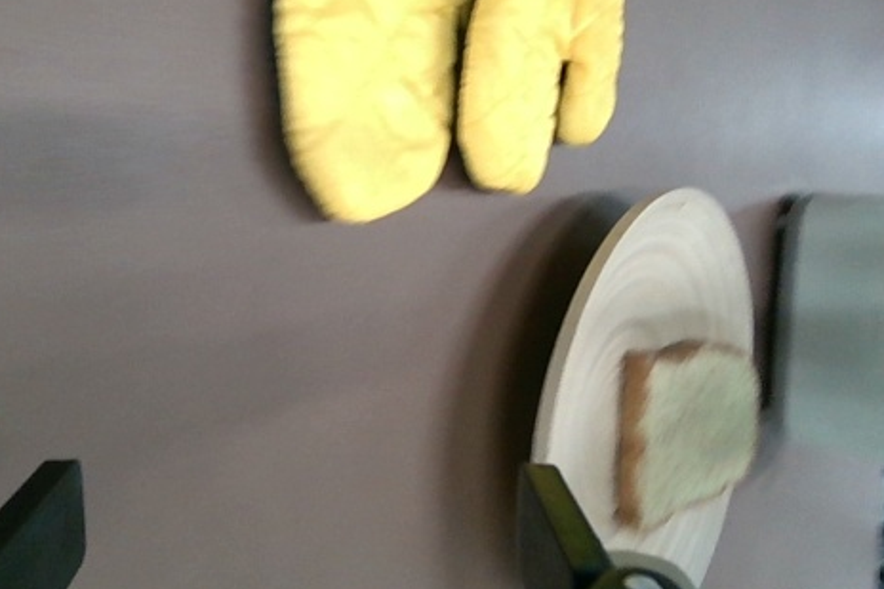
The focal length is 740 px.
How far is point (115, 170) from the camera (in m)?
0.232
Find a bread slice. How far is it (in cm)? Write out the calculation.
Location: (690, 395)
Endpoints: (685, 506), (692, 342)
Span in the image = √((692 - 685)² + (506 - 342)²) = 164 px
Physical span ≈ 11.0 cm
Depth = focal length × physical span / span in the image = 740 × 11.0 / 164 = 49.6 cm
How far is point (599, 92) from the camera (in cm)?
41.1
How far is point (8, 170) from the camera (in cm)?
20.9
